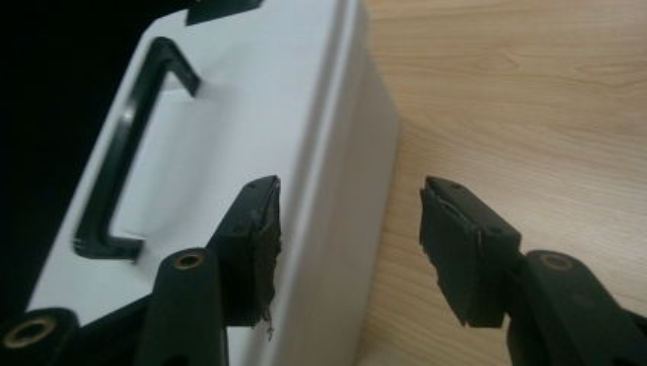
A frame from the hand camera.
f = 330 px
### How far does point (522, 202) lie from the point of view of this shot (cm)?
The camera is 22.3 cm from point (522, 202).

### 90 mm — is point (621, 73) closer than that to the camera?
Nope.

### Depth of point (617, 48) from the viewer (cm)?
Looks like 22.5 cm.

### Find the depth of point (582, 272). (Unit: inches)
Approximately 2.5 in.

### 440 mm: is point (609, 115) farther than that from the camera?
Nope.

